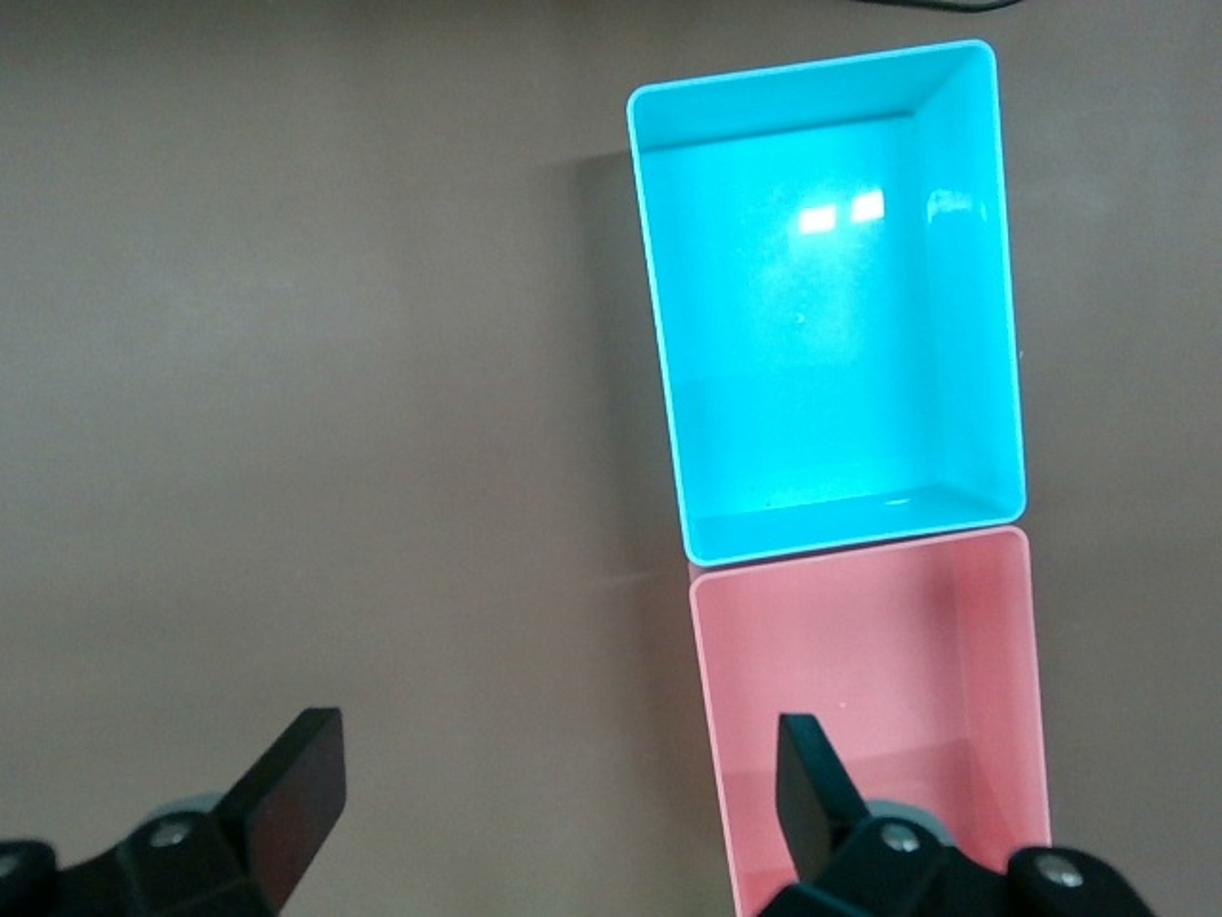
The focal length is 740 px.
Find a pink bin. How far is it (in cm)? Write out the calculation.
Position in the image: (902, 644)
Edge pixels: (713, 746), (1038, 697)
Span in pixels = √((1038 - 713)² + (746 - 697)²) = 329 px
Actual span ≈ 25.4 cm
Depth = focal length × actual span / span in pixels = 740 × 25.4 / 329 = 57.1 cm
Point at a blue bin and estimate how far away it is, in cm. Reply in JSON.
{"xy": [825, 199], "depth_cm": 57.4}
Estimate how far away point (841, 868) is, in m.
0.100
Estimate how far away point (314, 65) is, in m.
0.558
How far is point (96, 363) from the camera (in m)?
0.585
